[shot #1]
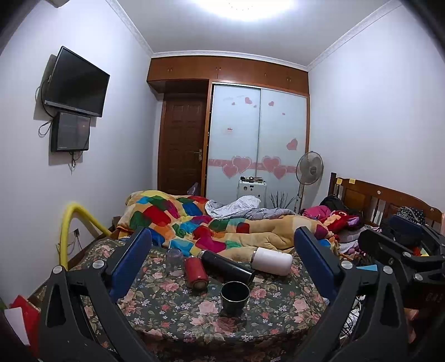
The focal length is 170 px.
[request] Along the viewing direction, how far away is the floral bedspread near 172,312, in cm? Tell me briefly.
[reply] Estimated at 34.5 centimeters.
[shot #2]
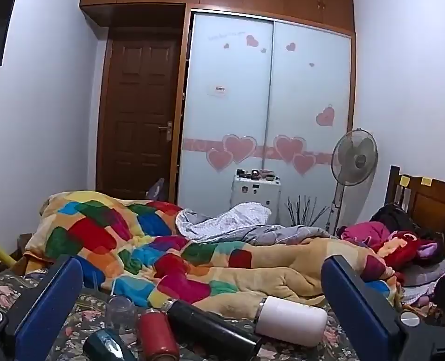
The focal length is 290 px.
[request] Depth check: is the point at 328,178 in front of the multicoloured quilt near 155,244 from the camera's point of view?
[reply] no
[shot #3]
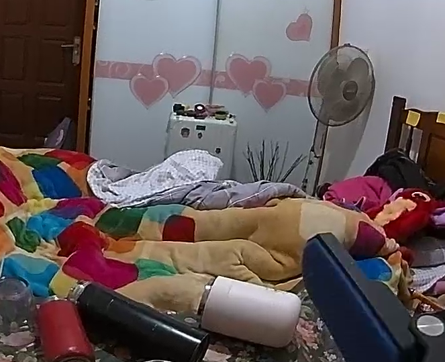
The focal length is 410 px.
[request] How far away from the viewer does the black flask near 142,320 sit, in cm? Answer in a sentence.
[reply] That's 52.2 centimeters.
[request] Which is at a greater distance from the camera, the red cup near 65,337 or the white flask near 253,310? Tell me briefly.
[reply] Farther: the white flask
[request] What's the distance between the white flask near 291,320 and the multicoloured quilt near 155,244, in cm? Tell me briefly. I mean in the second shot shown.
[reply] Around 72.1 centimeters.
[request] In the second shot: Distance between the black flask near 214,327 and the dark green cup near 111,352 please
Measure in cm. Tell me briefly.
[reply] approx 19.2 centimeters
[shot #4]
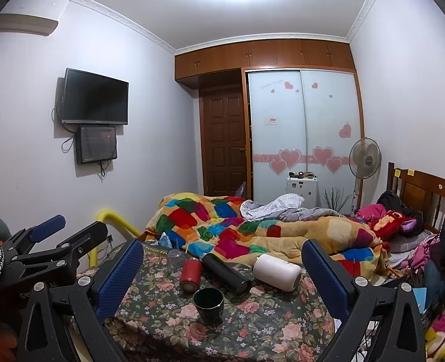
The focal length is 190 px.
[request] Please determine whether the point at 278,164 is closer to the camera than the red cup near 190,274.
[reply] no
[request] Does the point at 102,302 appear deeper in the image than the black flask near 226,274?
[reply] no
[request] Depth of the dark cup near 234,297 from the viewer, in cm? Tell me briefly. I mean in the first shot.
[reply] 38.6 centimeters.
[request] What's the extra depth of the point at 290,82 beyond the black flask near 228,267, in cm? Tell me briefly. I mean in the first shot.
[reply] Just about 174.1 centimeters.
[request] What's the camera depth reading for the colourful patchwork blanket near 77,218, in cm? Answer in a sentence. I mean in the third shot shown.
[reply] It's 102.5 centimeters away.
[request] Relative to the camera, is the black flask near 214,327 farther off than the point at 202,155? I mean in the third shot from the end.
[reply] no
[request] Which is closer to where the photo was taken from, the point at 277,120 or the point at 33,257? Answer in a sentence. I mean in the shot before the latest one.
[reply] The point at 33,257 is closer to the camera.
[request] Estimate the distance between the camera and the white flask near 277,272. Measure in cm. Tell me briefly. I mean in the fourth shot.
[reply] Approximately 46.8 centimeters.
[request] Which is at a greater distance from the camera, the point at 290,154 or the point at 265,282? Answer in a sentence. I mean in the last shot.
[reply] The farther one is the point at 290,154.
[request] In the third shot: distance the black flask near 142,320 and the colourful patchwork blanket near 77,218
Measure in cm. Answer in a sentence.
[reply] The distance is about 57.9 centimeters.
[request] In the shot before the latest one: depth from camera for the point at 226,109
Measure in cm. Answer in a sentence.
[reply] It's roughly 248.8 centimeters from the lens.
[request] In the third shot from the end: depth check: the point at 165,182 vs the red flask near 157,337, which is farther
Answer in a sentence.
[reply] The farther one is the point at 165,182.
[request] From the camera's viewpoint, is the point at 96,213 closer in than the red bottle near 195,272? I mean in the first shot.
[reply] no
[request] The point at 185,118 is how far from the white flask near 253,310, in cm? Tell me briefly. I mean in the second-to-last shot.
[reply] Looks like 169.6 centimeters.
